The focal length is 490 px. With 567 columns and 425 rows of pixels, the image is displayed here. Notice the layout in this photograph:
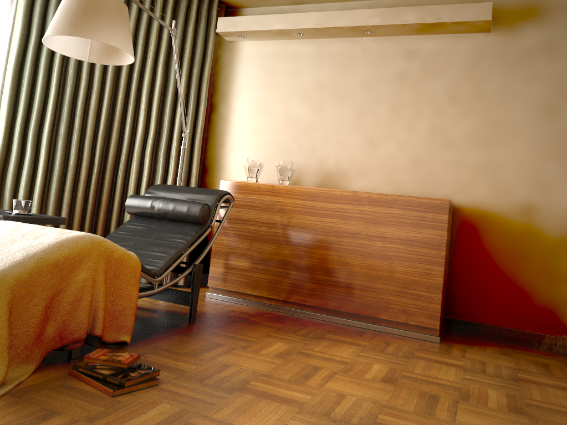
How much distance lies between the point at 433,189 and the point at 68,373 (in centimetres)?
265

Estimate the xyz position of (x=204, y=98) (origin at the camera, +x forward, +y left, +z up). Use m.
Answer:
(4.10, 0.67, 0.97)

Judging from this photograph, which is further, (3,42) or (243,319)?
(3,42)

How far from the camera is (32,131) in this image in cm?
358

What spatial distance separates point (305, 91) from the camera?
3.99m

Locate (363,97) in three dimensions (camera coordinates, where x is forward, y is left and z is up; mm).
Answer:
(3808, -632, 906)

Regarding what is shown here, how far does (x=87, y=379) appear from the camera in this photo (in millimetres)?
1835

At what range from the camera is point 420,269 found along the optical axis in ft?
10.4

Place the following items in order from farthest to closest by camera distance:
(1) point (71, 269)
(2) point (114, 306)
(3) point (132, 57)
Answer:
(3) point (132, 57) → (2) point (114, 306) → (1) point (71, 269)

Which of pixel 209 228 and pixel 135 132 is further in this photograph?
pixel 135 132

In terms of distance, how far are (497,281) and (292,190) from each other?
1.54 m

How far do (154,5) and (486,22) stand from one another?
2.59m

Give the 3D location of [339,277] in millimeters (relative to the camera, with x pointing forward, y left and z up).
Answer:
(3371, -379, -436)

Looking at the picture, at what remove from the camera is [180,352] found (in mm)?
2342

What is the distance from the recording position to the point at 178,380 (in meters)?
1.97

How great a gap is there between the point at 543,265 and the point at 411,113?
4.54ft

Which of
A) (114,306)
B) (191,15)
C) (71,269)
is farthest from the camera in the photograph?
(191,15)

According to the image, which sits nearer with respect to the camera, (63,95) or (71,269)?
(71,269)

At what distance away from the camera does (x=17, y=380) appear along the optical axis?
5.77ft

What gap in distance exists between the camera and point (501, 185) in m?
3.42

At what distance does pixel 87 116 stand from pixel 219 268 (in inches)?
61.7

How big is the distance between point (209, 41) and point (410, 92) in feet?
5.78

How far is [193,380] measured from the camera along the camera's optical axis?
1998 millimetres
